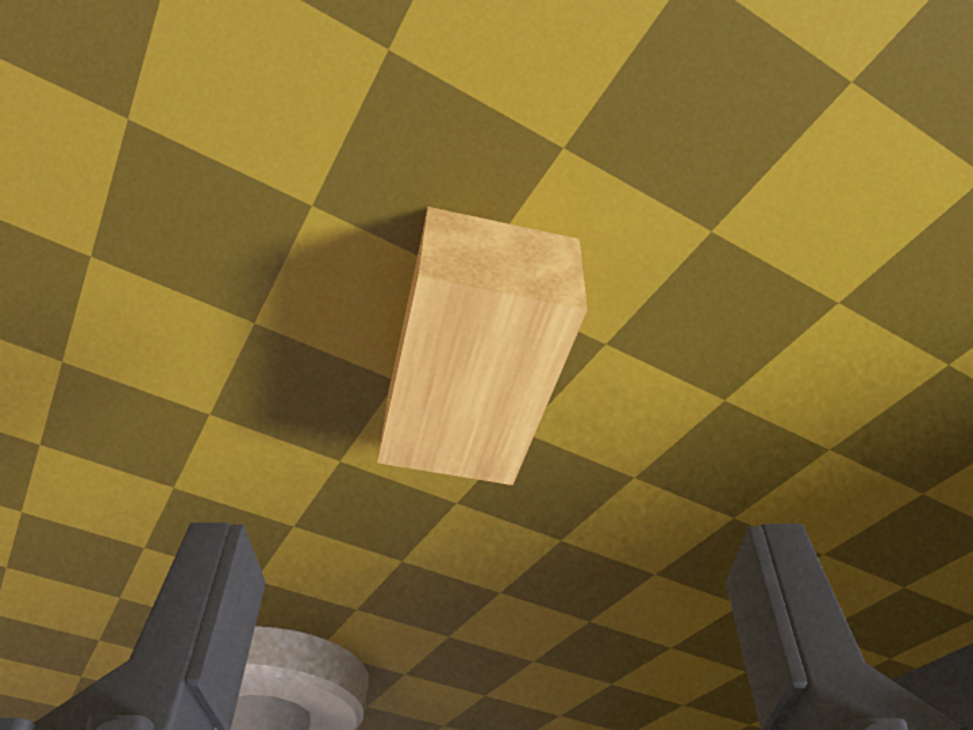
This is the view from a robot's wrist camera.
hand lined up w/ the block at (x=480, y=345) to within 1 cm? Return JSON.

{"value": false}

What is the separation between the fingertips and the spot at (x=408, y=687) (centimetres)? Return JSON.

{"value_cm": 29.8}

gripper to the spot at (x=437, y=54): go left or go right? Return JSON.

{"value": "left"}

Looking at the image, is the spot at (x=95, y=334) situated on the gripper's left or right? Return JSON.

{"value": "left"}

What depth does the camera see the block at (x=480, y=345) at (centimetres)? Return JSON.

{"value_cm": 18.4}

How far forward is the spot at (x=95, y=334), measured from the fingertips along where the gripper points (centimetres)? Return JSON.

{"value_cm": 10.1}

